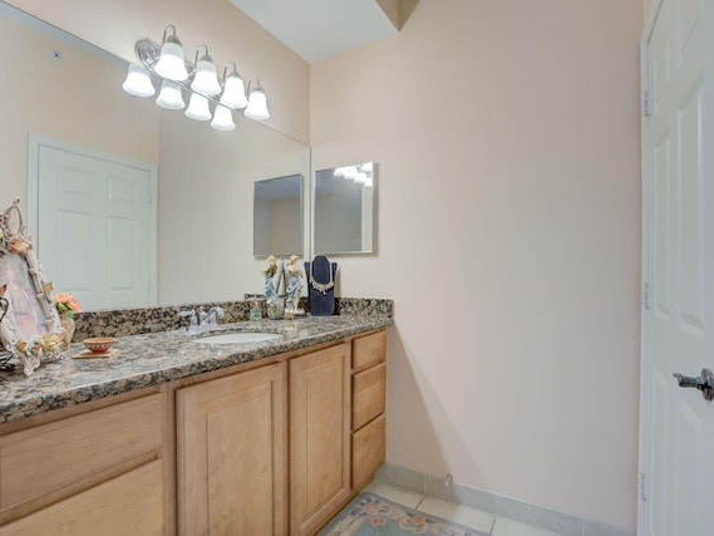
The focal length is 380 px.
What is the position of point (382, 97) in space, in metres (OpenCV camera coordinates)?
(0.14, -0.97, 2.19)

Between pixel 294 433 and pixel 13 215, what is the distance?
115cm

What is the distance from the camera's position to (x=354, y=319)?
6.81ft

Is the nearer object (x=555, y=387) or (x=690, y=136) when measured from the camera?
(x=690, y=136)

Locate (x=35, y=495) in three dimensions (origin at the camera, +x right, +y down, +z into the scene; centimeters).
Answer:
(-63, 45, 73)

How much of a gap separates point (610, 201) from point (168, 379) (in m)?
1.79

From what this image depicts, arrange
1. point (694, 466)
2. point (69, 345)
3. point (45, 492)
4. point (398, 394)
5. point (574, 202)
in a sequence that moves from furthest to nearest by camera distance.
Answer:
point (398, 394) → point (574, 202) → point (69, 345) → point (694, 466) → point (45, 492)

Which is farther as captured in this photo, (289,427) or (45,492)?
(289,427)

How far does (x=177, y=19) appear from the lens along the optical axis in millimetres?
1660

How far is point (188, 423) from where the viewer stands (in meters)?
1.03

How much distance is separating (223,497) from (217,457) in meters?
0.13

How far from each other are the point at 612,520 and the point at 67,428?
203 centimetres

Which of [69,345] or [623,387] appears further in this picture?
[623,387]

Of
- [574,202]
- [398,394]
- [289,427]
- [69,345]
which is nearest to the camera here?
[69,345]

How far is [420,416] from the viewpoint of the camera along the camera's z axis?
2059mm

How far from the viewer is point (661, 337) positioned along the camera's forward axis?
133 cm

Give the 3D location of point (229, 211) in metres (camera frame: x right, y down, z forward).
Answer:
(-0.69, -0.30, 2.03)

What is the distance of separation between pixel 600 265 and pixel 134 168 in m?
1.99

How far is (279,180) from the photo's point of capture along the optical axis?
7.54 ft

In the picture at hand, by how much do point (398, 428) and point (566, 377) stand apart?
901 millimetres

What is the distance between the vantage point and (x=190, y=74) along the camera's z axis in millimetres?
1710

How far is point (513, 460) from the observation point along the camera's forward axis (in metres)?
1.84

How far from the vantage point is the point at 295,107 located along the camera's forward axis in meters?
2.34
